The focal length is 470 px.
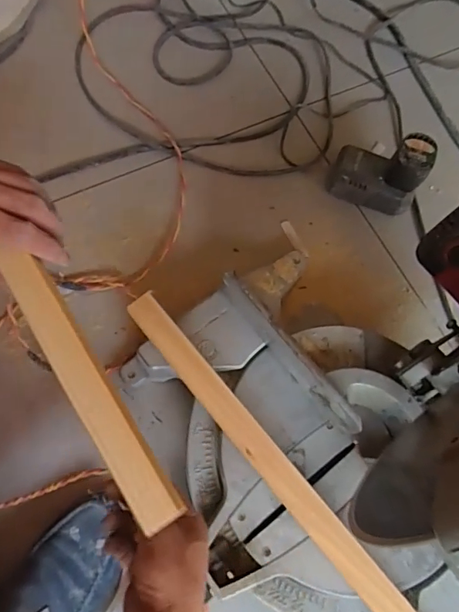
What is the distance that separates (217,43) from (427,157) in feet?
1.306

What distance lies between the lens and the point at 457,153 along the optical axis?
0.685 metres

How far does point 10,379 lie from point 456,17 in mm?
897

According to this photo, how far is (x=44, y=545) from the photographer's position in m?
0.487

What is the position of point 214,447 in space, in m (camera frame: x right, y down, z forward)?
(-0.017, 0.153, 0.518)

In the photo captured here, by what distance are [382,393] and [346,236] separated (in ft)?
0.835

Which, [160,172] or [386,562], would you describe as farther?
[160,172]

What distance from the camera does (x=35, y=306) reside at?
1.233ft

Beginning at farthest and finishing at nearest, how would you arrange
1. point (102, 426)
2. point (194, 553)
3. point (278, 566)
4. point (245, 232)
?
point (245, 232), point (278, 566), point (194, 553), point (102, 426)

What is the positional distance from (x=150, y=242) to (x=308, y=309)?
0.770 feet

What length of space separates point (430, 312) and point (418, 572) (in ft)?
1.019

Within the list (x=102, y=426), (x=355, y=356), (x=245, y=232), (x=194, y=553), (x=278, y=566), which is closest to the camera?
(x=102, y=426)

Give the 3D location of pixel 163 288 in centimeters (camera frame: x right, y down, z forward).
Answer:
(-8.8, -2.4, 62.3)

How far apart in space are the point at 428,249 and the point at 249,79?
0.455 meters

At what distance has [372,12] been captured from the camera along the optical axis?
31.52 inches

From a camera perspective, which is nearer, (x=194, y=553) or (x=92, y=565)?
(x=194, y=553)

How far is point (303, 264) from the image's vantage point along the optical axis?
0.633m

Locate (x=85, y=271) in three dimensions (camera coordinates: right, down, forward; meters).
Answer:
(-0.196, -0.047, 0.631)

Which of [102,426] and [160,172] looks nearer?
[102,426]

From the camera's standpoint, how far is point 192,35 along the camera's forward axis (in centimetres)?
75.6

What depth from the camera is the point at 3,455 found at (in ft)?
1.790

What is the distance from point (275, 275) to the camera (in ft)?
2.003

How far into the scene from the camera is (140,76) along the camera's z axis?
73.9 cm
